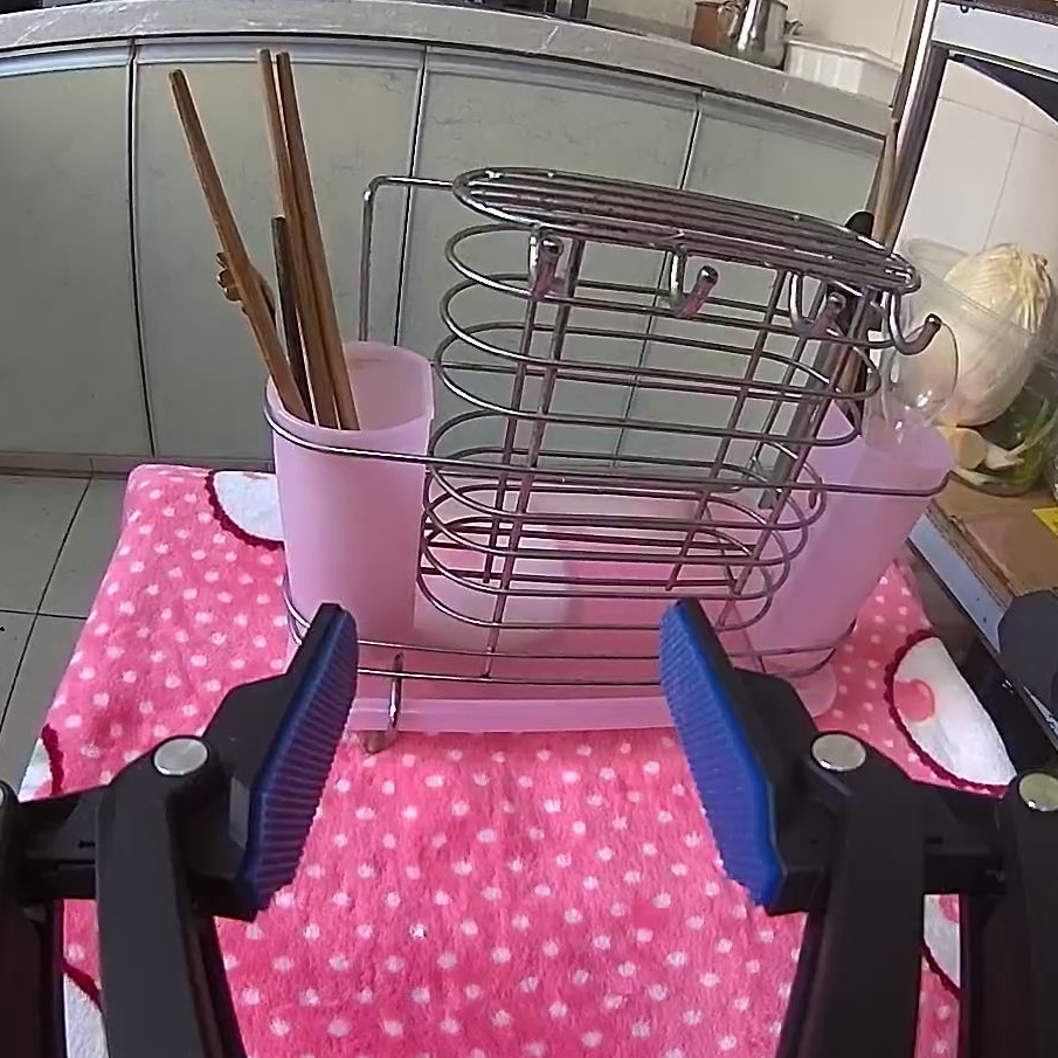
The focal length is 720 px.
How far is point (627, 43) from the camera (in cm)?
87.5
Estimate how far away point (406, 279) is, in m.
1.03
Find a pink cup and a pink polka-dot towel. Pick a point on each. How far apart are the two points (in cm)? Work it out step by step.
Pink cup: at (346, 511), depth ≈ 24.7 cm
Pink polka-dot towel: at (509, 939), depth ≈ 23.5 cm
Offset across the image ≈ 18.1 cm
Depth offset = 24.7 - 23.5 = 1.2 cm
Total distance = √(offset across the image² + depth offset²) = √(18.1² + 1.2²) = 18.1 cm
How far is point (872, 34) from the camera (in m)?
1.05
